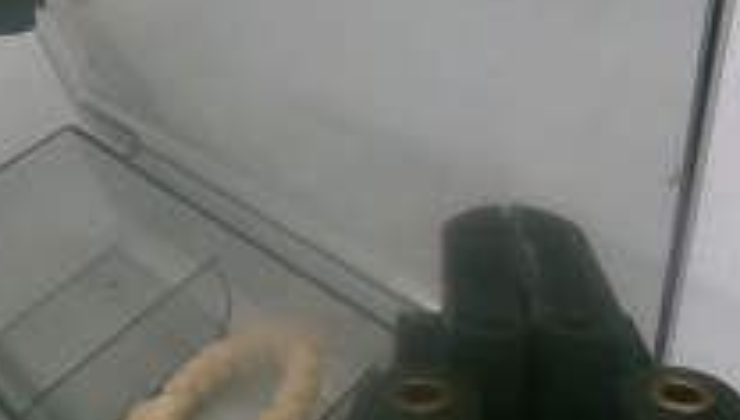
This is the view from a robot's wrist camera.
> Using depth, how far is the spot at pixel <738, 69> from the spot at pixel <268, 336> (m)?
0.185 m
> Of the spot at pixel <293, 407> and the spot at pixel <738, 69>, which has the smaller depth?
The spot at pixel <293, 407>
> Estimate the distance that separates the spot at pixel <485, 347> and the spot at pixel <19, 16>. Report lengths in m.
0.170 m
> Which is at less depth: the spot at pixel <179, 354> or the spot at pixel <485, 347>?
The spot at pixel <485, 347>
